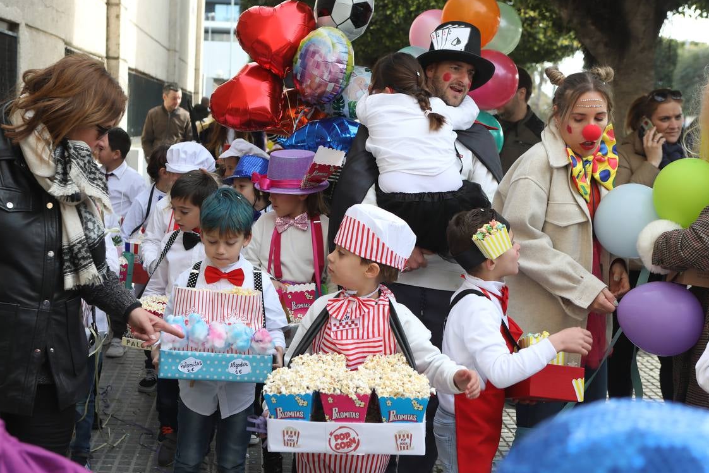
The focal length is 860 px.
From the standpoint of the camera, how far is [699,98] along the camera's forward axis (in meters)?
4.00

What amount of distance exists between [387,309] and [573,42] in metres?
24.2

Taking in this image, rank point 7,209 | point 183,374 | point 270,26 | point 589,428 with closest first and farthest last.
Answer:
1. point 589,428
2. point 7,209
3. point 183,374
4. point 270,26

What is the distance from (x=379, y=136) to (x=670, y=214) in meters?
1.38

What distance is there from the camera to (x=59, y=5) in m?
10.6

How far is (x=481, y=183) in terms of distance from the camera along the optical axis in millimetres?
4515

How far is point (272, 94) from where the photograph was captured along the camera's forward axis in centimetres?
557

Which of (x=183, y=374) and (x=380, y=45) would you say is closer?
(x=183, y=374)

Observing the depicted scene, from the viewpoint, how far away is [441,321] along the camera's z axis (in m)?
4.23

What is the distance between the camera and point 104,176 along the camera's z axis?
125 inches

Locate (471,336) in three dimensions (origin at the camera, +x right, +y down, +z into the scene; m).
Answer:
(0.46, 0.40, 3.40)

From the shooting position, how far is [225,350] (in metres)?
3.47

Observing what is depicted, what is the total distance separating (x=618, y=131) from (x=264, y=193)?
714 centimetres

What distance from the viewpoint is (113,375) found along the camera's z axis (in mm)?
6730

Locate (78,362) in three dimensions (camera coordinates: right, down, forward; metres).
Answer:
(-0.99, 0.45, 3.05)

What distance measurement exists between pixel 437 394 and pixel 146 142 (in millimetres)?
8591

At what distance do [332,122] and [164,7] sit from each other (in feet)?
61.3

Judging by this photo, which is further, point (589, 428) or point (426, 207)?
point (426, 207)

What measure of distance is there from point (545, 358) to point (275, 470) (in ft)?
6.23

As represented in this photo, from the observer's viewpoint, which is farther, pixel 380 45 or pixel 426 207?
pixel 380 45

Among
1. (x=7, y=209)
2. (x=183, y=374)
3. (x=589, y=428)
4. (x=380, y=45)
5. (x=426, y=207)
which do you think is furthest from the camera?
(x=380, y=45)

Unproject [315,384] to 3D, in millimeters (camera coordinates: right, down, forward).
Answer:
(-136, 509, 2947)

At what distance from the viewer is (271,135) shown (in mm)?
5955
